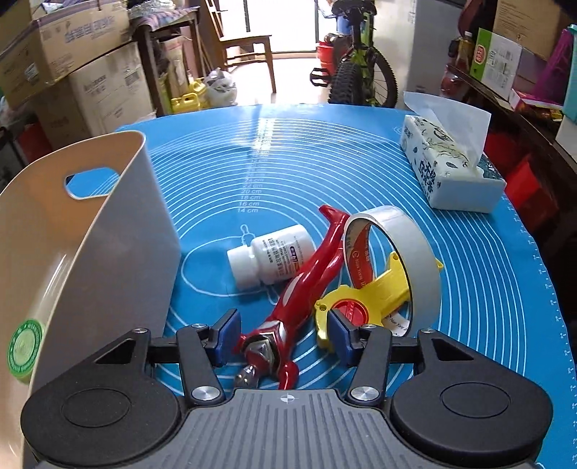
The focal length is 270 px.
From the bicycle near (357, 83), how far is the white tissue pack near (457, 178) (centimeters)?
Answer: About 42.6 cm
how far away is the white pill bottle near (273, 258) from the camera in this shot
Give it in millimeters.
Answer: About 189 mm
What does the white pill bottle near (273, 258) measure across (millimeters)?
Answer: About 35 mm
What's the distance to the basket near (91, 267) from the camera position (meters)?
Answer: About 0.098 m
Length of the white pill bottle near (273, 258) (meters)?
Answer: About 0.061 m
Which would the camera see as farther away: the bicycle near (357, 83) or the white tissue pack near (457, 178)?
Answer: The bicycle
